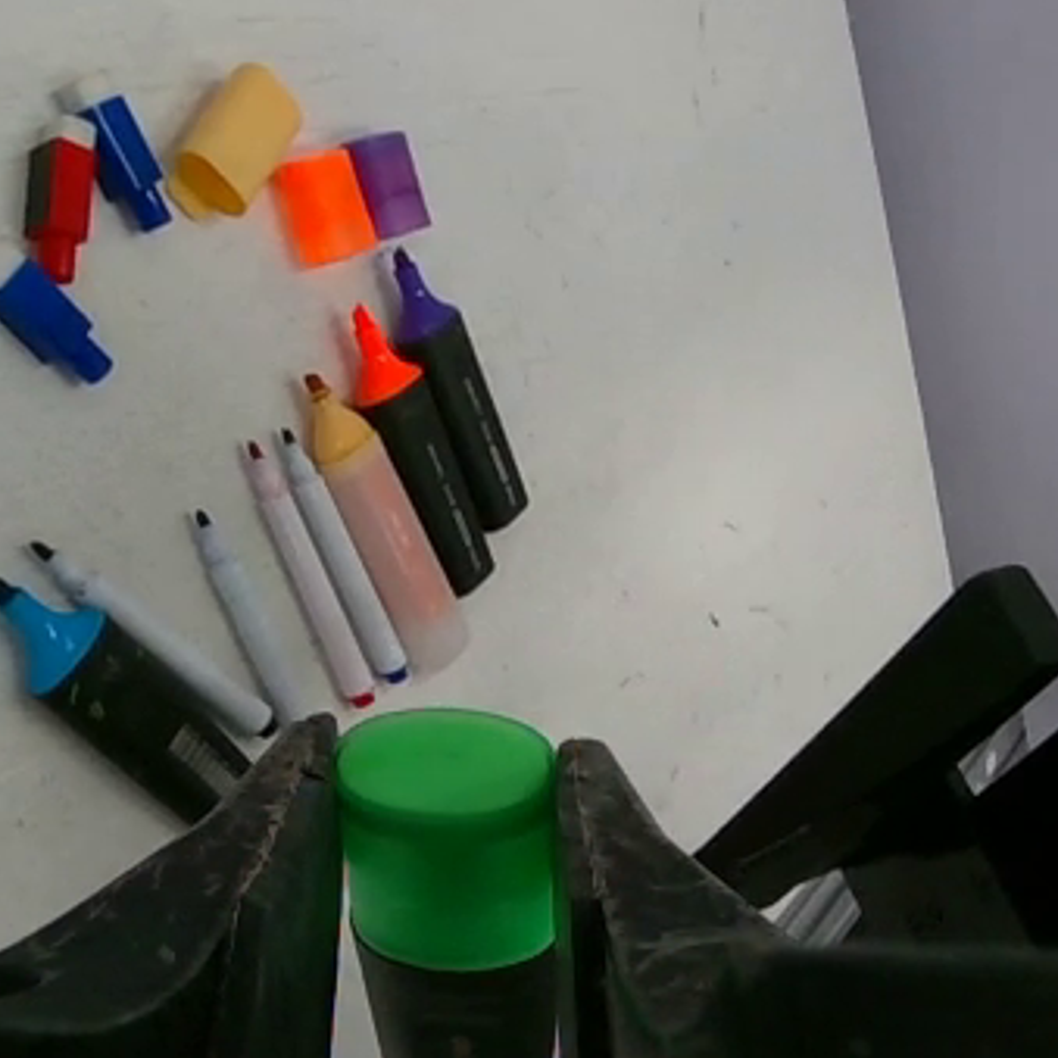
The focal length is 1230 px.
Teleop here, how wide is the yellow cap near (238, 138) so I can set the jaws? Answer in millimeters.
26 mm
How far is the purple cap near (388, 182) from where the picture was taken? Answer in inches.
15.1 in
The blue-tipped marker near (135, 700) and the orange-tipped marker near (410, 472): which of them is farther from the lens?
the orange-tipped marker
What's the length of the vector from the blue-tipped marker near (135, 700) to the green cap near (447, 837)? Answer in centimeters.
19.6 cm
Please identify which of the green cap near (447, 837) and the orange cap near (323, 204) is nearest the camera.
the green cap
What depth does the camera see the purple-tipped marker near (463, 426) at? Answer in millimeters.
406 mm
